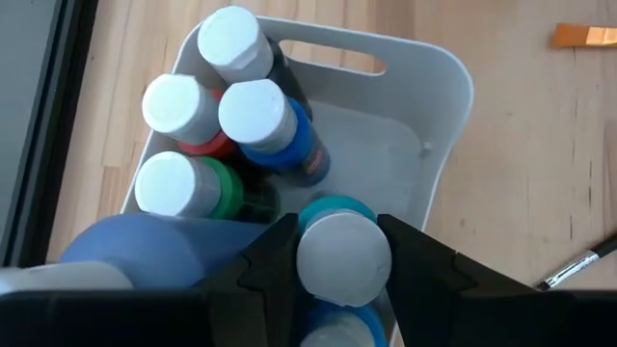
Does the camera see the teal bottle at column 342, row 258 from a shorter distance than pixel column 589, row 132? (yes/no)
Yes
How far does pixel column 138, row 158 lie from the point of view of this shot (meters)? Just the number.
0.231
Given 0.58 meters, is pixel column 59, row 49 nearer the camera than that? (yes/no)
Yes
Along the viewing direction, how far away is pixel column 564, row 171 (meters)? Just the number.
0.178
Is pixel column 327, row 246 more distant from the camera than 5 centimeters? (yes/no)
Yes
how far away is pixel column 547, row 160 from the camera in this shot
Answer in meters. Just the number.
0.181
